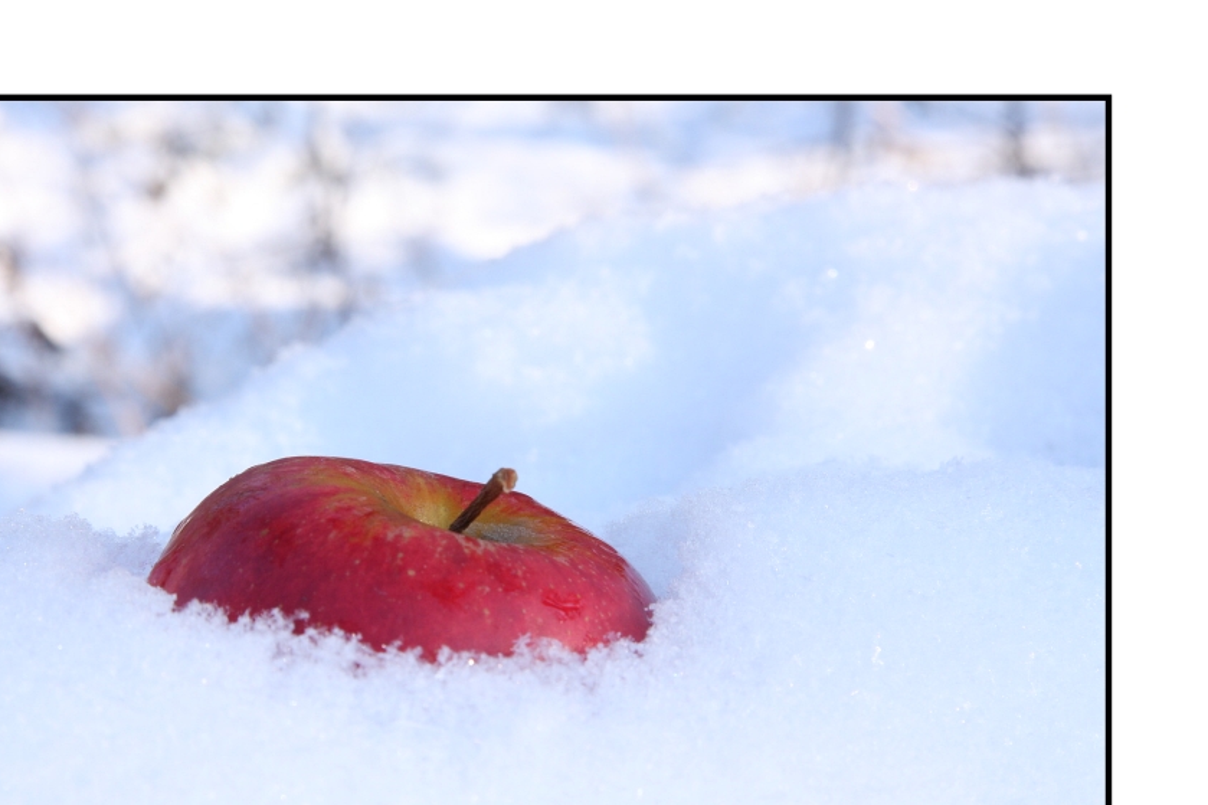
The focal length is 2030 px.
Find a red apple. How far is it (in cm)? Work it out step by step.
Location: (403, 558)
Edges: (174, 532), (650, 592)
Size in pixels = sqrt((650 - 174)^2 + (592 - 532)^2) = 480 px
Real size: about 7.4 cm
Depth = focal length * real size / size in pixels = 2030 * 7.4 / 480 = 31.3 cm
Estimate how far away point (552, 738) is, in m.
0.293
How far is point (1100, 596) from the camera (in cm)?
35.5
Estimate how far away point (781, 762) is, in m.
0.300
